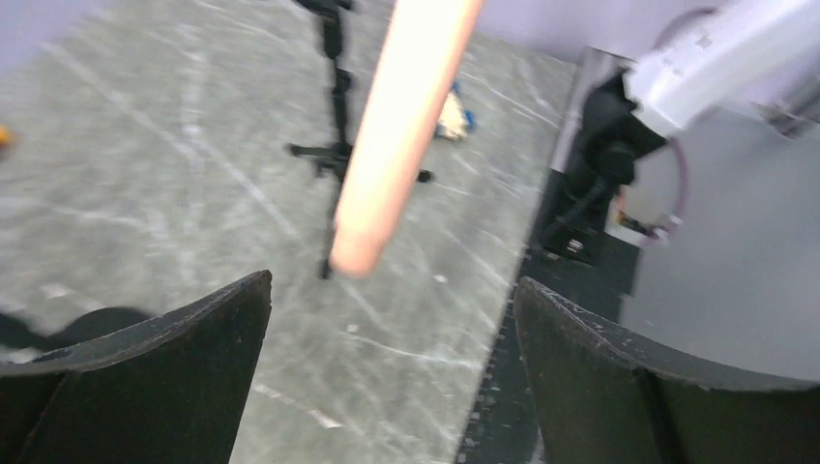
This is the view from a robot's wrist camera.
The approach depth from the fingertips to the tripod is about 9 inches.
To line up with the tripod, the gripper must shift left.
